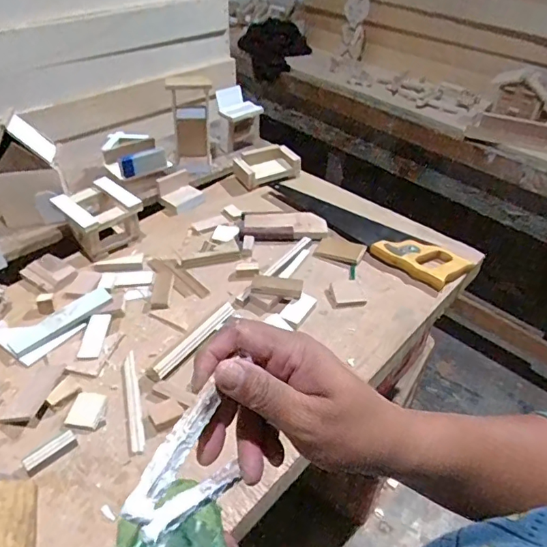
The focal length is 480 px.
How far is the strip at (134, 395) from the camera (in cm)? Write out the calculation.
Endpoints: (128, 353), (138, 454)
Real size ≈ 13.0 cm
Size in pixels = √((138 − 128)² + (454 − 353)²) = 101 px
Distance from the camera = focal length × real size ÷ size in pixels = 480 × 13.0 ÷ 101 = 61.8 cm
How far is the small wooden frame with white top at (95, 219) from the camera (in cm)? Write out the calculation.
Endpoints: (75, 238), (141, 200)
Real size ≈ 13.4 cm
Size in pixels = √((141 − 75)² + (238 − 200)²) = 76 px
Distance from the camera = focal length × real size ÷ size in pixels = 480 × 13.4 ÷ 76 = 84.6 cm
